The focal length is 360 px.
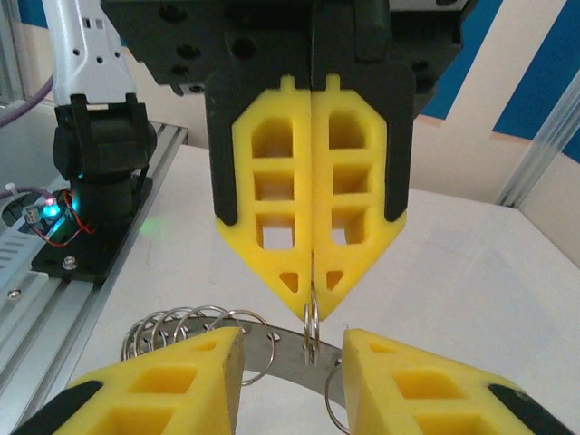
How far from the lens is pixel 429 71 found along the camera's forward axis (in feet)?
0.400

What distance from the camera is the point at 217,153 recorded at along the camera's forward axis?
90 mm

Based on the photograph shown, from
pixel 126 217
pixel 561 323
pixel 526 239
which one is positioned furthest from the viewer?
pixel 526 239

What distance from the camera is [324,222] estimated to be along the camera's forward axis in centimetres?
9.4

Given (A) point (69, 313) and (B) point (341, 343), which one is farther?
(B) point (341, 343)

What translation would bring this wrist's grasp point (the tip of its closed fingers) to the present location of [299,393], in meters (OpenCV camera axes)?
(0.008, 0.118, 0.210)

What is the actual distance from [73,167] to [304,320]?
1.096 ft

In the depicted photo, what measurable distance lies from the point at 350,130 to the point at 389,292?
1.241 ft

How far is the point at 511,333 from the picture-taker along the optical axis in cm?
43.1

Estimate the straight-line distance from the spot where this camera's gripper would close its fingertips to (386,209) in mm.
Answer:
43

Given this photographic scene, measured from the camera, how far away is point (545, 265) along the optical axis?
59.0cm

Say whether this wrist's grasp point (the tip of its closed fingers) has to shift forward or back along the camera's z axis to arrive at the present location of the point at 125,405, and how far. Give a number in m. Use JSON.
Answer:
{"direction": "back", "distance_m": 0.036}

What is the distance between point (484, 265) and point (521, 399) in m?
0.551

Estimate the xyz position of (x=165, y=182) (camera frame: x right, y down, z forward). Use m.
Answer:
(-0.179, -0.051, 0.519)

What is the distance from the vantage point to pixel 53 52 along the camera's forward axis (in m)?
0.309

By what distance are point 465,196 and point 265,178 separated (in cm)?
81.8

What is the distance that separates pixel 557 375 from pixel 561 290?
0.195m

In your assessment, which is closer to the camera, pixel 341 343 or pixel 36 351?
pixel 36 351

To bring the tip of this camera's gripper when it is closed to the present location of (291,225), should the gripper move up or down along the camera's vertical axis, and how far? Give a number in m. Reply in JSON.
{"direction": "up", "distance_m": 0.031}

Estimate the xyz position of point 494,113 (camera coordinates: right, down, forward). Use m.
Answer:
(0.406, -0.204, 0.695)

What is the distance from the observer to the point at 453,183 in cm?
78.2

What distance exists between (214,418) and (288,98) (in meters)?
0.071

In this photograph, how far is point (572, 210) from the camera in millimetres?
675

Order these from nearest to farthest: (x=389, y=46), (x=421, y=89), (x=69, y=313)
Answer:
(x=389, y=46) → (x=421, y=89) → (x=69, y=313)

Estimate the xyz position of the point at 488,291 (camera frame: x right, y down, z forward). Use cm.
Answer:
(27.7, 10.3, 49.1)

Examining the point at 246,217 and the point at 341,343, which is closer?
the point at 246,217

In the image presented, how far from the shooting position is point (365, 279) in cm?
44.7
